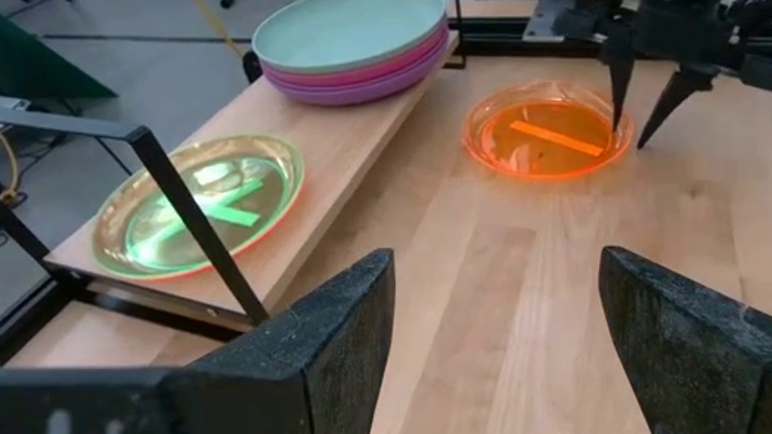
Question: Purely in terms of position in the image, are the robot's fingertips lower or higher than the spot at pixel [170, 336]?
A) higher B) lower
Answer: A

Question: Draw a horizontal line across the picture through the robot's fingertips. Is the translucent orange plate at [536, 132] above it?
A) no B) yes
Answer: B

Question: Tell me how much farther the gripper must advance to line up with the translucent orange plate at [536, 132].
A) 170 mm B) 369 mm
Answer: B

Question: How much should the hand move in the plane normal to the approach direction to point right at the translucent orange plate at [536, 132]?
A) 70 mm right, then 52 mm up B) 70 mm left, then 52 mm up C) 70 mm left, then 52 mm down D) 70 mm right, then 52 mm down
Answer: D

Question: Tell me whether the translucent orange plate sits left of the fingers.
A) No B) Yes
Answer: A

